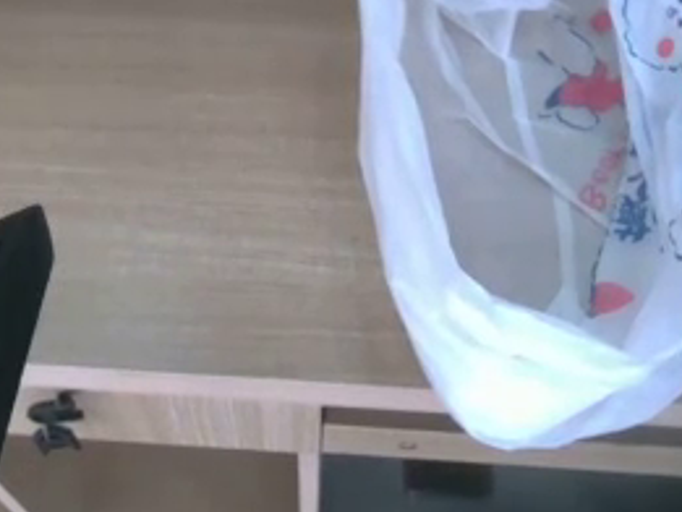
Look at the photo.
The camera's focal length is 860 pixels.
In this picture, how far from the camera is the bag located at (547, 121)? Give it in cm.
52.0 cm
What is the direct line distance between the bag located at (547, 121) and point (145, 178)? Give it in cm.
23.9 cm
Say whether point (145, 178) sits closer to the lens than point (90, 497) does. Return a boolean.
true
